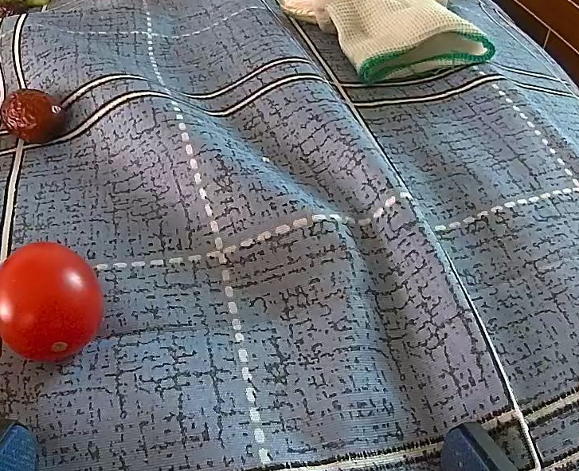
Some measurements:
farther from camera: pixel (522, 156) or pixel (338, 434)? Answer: Pixel (522, 156).
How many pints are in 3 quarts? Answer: 6 pints
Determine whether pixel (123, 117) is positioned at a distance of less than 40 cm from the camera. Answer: Yes.
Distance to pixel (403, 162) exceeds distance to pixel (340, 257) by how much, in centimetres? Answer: About 4.5 cm.
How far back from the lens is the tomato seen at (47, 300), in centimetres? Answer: About 10.4 cm.
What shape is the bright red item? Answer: It is round, almost like a ball.
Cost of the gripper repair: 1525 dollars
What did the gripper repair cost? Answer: 1525 dollars
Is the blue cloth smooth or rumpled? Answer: The blue cloth is rumpled, with soft folds running across it.
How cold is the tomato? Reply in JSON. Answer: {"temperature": null, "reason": "can't tell from the photo"}
